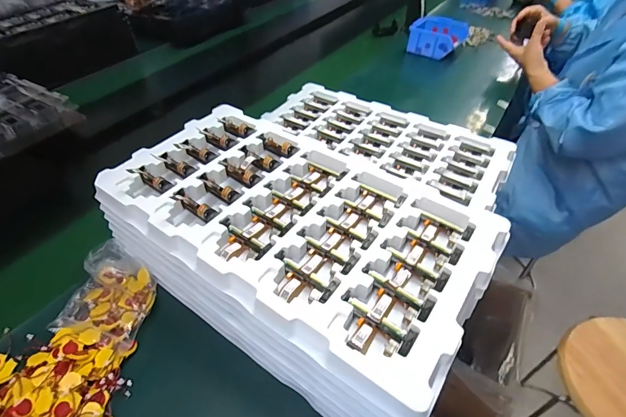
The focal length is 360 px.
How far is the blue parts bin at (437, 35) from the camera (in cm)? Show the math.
Endpoints: (408, 35), (468, 34)
Real span ≈ 17.0 cm
Apparent span = √((468 − 408)² + (35 − 34)²) = 60 px
Distance from the camera = focal length × real span ÷ apparent span = 360 × 17.0 ÷ 60 = 102.0 cm
